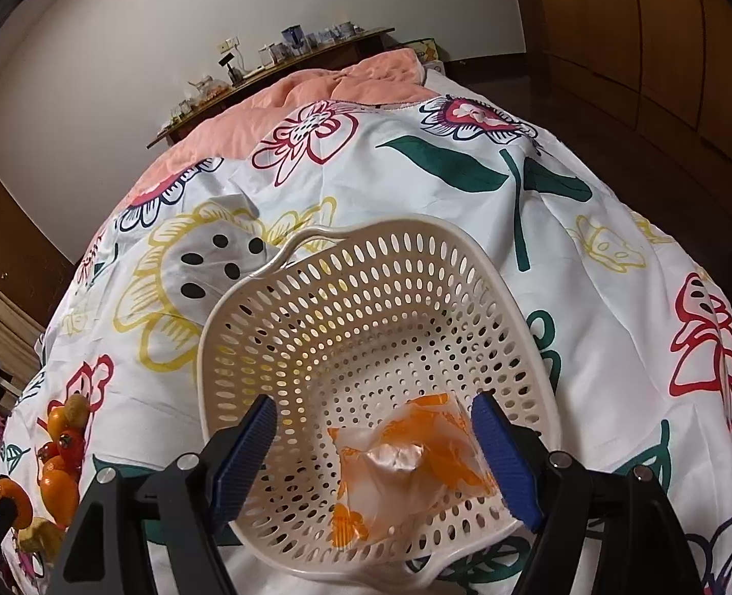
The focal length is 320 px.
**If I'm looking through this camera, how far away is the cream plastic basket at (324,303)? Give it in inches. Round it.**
8

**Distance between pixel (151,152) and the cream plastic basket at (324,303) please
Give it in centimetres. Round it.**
316

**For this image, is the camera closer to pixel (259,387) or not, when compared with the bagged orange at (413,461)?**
no

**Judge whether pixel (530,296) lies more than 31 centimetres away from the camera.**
no

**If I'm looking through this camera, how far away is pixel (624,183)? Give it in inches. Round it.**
41

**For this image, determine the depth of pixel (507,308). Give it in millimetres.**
125

